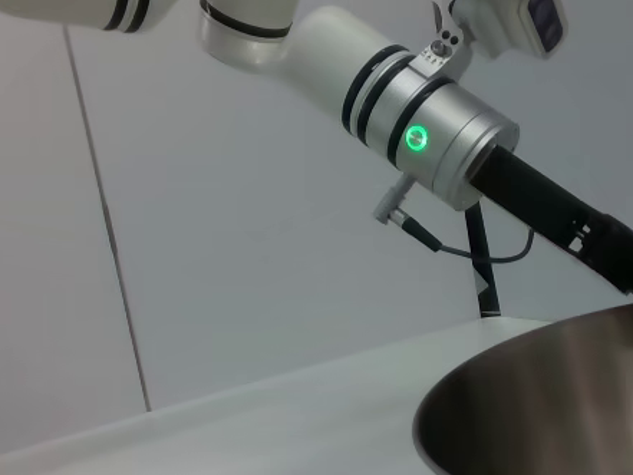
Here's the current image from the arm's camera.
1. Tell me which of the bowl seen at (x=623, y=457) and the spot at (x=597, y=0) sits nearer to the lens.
Going with the bowl seen at (x=623, y=457).
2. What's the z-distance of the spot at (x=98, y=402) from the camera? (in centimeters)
I'd estimate 86.1 centimeters.
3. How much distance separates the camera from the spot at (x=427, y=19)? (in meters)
Estimated at 0.993 meters.
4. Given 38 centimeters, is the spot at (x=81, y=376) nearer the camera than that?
No.
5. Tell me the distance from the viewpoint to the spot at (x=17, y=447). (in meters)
Approximately 0.832 meters.
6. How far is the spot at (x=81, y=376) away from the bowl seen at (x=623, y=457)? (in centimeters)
approx 56.5 centimeters
